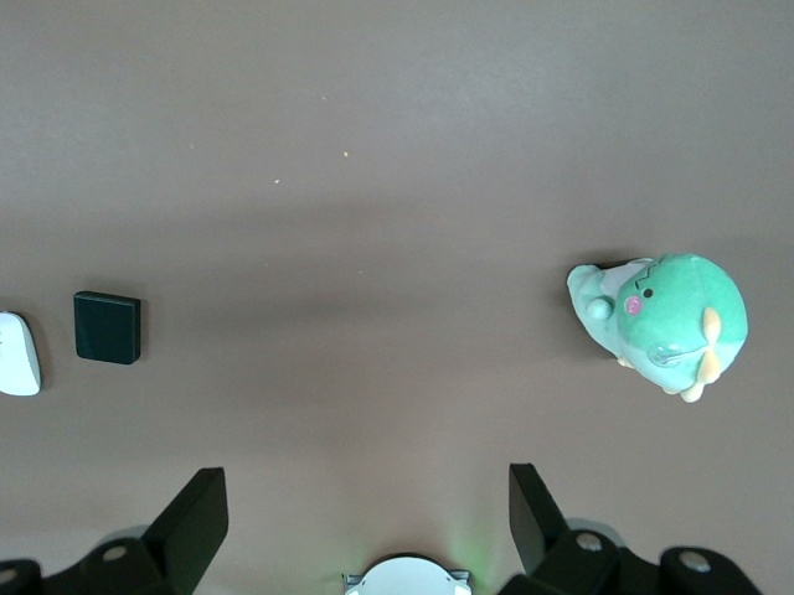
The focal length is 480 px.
the mouse near x=16, y=352 camera depth (inches) = 23.2
the phone near x=107, y=327 width (real) (inches) = 3.1
